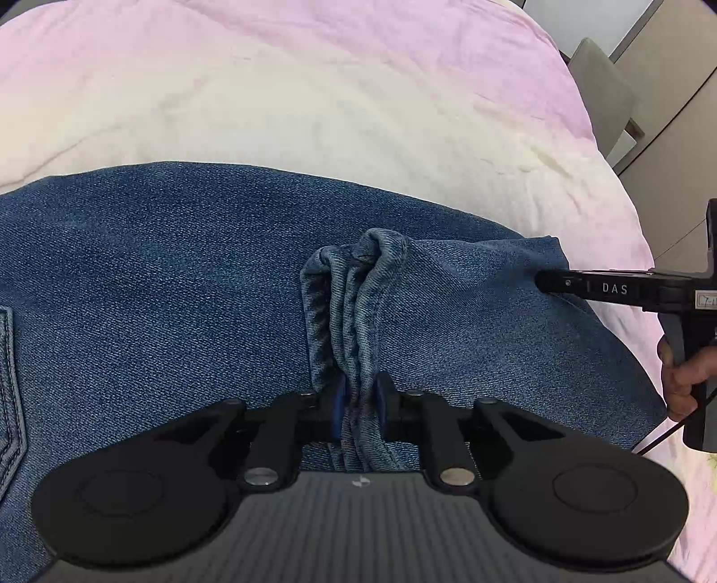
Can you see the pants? Yes.
